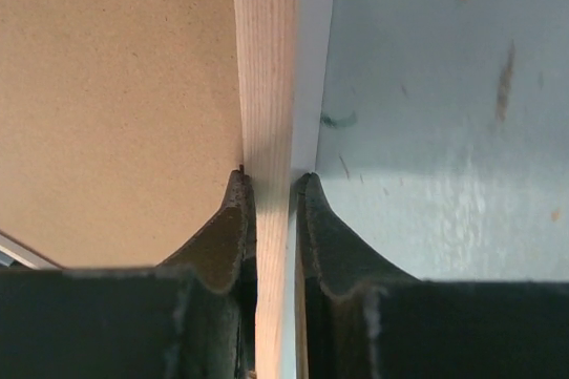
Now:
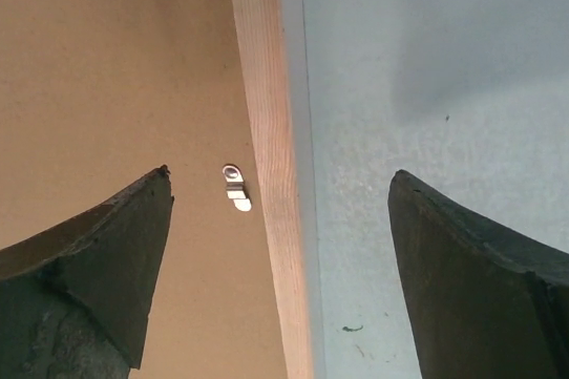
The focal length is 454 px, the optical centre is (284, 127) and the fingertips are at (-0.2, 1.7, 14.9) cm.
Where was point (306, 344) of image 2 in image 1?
[275, 137]
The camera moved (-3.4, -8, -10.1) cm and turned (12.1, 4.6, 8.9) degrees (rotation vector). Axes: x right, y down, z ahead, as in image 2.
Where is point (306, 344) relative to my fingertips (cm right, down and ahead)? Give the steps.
Match in image 1: (275, 137)
Lens distortion: small
Corrected for the turn = (275, 137) rotated by (-12.1, -4.6, -8.9) degrees = (247, 239)
Disparity in y = 239 − 344 = -105 px
Pixels from centre = 239 − 127 = 112 px
Depth = (focal length × move down − pixels from centre × move ahead) / disparity = (454 × (-8) − 112 × (-10.1)) / (-105) = (-3632 − (-1131.2)) / (-105) = -2500.8 / (-105) = 23.8 cm
Right of the camera = (x − centre x) × depth / focal length = (306 − 284) × 23.8 / 454 = 1.2 cm
Down from the camera = (y − centre y) × depth / focal length = (344 − 127) × 23.8 / 454 = 11.4 cm
Offset = (right, down, depth) − fingertips = (1.2, 11.4, 23.8) − (-0.2, 1.7, 14.9) = (1.4, 9.7, 8.9) cm
Would closing now pinch that exact spot? no
